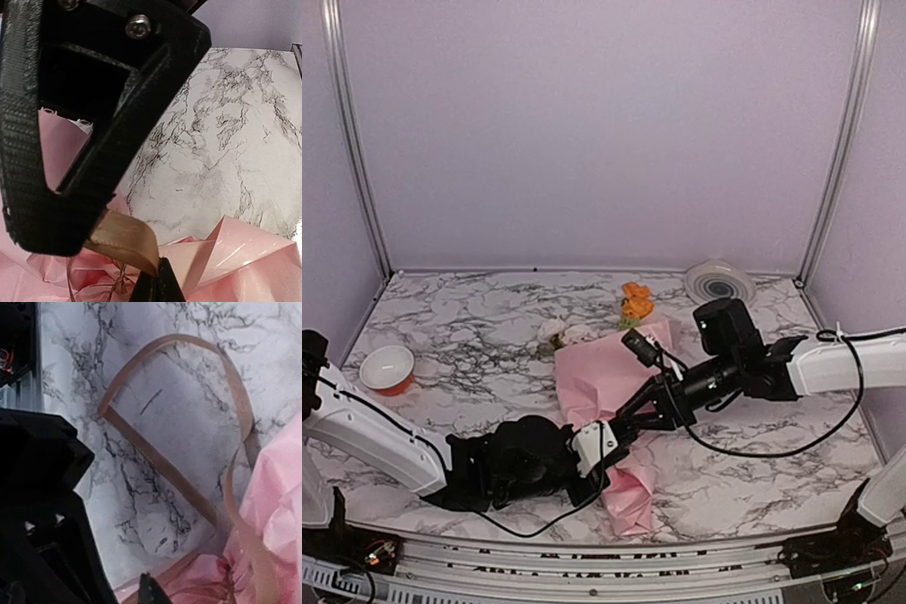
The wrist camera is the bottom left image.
spatial distance the ribbon at x=151, y=458 to pixel x=286, y=354 - 13 cm
estimated depth of the ribbon at x=151, y=458 - 28 cm
viewer distance to pixel x=286, y=354 - 26 cm
how much farther pixel x=277, y=340 is than pixel x=216, y=593 - 9 cm
pixel x=87, y=491/pixel x=192, y=488 farther from lens - pixel x=87, y=491
pixel x=217, y=372 depth - 28 cm
pixel x=98, y=480 distance from lens - 30 cm
